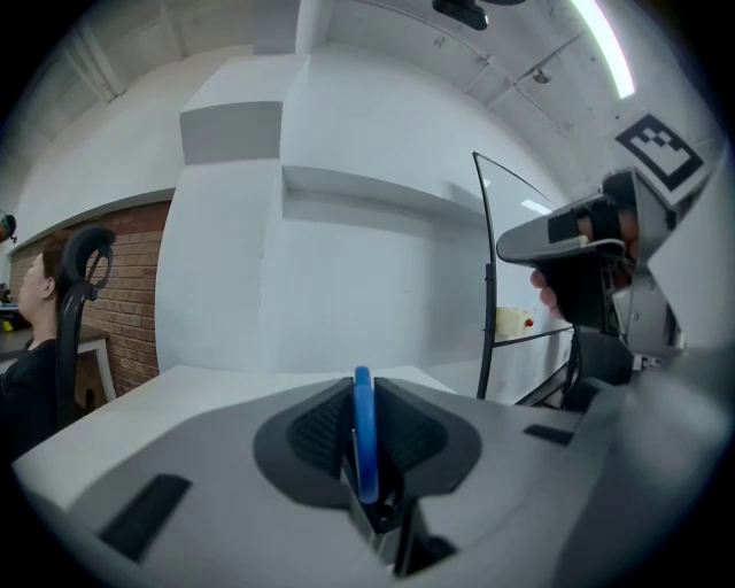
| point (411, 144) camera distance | 27.0 inches |
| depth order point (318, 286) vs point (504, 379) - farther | Point (504, 379) |
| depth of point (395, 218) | 31.8 inches |
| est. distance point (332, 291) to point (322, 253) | 6.5 inches |
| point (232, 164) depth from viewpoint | 17.1 inches |
